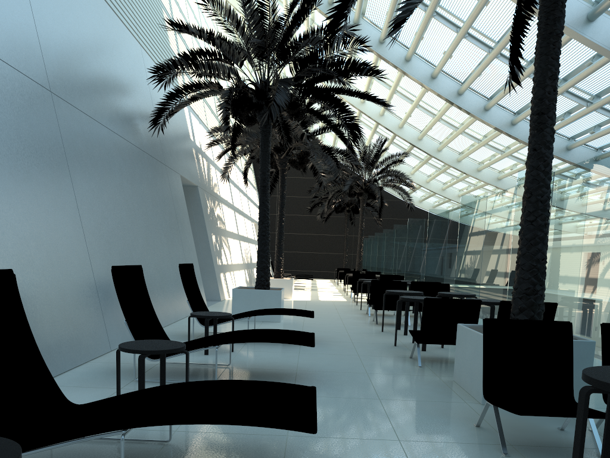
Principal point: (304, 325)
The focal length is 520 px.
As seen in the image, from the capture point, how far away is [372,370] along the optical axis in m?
6.21

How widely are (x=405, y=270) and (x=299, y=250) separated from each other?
19947mm

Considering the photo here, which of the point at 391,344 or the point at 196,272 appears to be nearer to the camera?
the point at 391,344

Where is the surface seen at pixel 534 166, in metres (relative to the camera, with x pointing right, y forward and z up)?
(2.24, 5.09, 1.56)

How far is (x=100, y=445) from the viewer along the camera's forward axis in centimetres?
349

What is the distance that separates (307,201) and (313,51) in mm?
25256

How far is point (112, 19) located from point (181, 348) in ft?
26.4

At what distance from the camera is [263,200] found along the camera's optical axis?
10773 mm

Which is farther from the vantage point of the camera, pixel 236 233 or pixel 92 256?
pixel 236 233

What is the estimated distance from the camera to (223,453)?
3423mm

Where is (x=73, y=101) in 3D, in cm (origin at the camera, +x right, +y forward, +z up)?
(-313, 702, 303)

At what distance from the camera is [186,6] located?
1824 cm

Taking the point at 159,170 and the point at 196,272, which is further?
the point at 196,272

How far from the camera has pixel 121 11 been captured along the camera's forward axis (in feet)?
33.0

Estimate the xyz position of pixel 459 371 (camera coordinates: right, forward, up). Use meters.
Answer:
(1.67, 5.61, -0.50)

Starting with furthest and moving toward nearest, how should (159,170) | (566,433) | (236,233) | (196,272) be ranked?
(236,233) > (196,272) > (159,170) > (566,433)

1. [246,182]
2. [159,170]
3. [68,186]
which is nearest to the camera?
[68,186]

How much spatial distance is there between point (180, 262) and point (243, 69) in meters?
26.9

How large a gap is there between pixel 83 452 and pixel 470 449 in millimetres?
2618

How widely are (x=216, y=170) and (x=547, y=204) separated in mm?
15042

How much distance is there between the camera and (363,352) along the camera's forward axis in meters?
7.46

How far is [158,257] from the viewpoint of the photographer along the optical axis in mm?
9616

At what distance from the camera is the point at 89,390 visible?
4.83 metres
